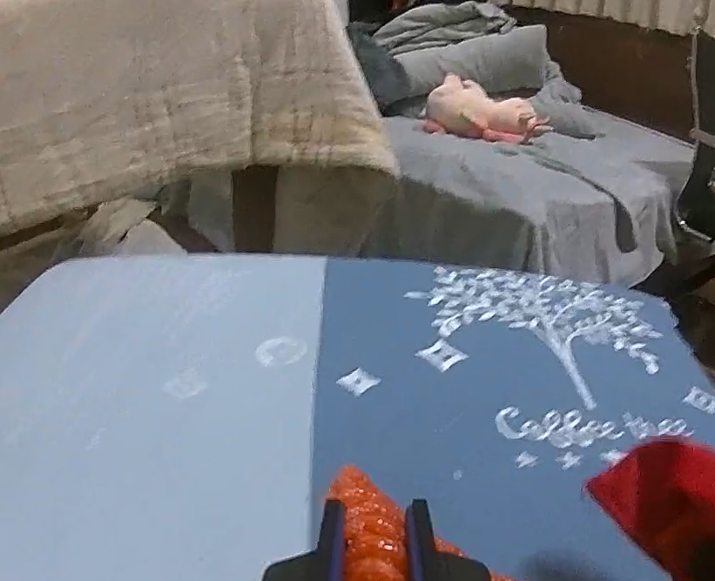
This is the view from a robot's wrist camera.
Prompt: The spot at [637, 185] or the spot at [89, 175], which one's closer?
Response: The spot at [89, 175].

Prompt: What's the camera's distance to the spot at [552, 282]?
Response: Roughly 0.454 metres.

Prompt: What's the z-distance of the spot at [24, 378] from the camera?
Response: Roughly 0.304 metres.

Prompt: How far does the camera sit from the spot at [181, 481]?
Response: Roughly 0.238 metres.

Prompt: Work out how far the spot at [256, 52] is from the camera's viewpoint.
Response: Roughly 0.607 metres.

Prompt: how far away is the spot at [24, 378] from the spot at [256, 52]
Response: Roughly 0.470 metres.

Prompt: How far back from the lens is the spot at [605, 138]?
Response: Roughly 1.671 metres.

